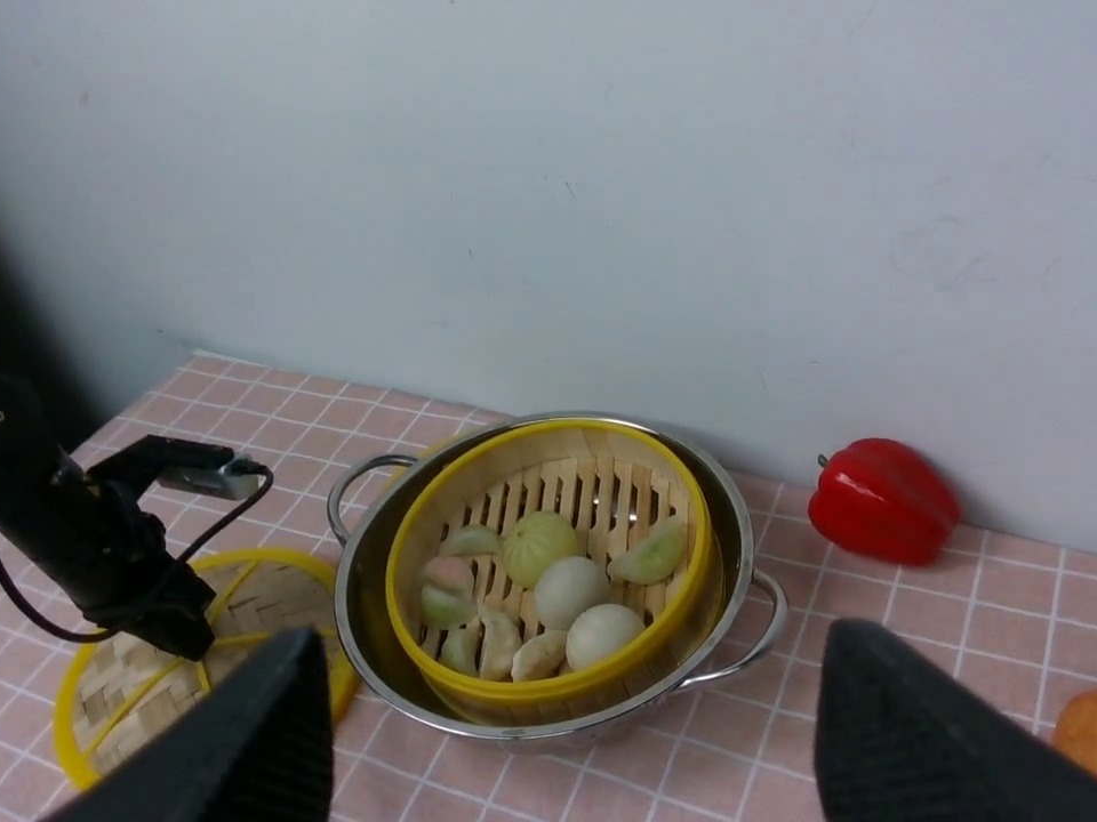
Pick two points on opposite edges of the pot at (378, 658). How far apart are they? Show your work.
Physical span ~ 27.5 cm
Opposite edges: (341, 640), (751, 528)
Apparent span = sqrt((751 - 341)**2 + (640 - 528)**2) = 425 px
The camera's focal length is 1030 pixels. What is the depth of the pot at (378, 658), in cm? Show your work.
Distance = focal length * physical span / apparent span = 1030 * 27.5 / 425 = 66.6 cm
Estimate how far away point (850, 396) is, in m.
0.70
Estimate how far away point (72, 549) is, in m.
0.60
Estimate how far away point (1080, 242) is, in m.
0.56
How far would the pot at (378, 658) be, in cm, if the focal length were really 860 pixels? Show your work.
Distance = focal length * physical span / apparent span = 860 * 27.5 / 425 = 55.6 cm
